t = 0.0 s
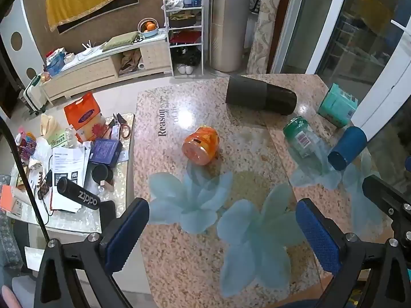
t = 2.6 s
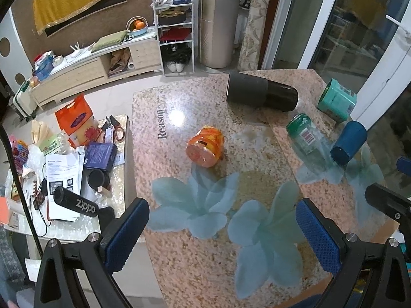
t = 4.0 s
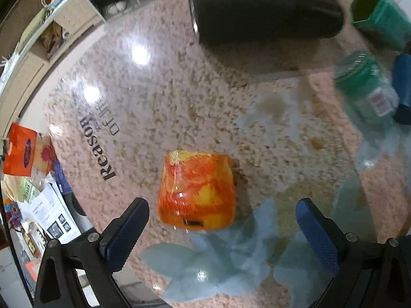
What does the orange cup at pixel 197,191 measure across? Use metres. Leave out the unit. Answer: 0.059
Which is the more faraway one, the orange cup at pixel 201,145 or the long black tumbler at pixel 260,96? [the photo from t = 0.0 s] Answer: long black tumbler
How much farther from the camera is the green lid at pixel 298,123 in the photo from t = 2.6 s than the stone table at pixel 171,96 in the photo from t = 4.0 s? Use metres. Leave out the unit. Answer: 0.187
